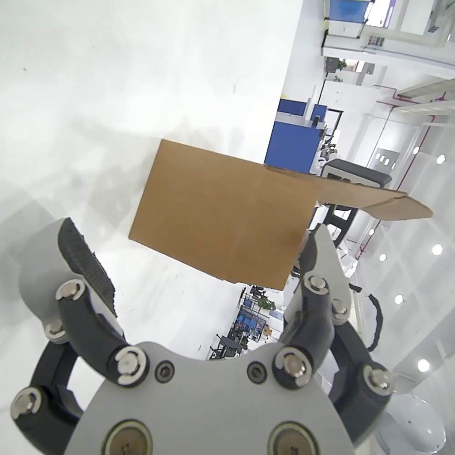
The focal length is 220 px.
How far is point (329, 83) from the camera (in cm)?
574.9
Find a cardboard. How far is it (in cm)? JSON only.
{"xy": [231, 218], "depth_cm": 14.9}
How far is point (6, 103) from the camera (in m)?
0.072
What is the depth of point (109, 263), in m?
0.154
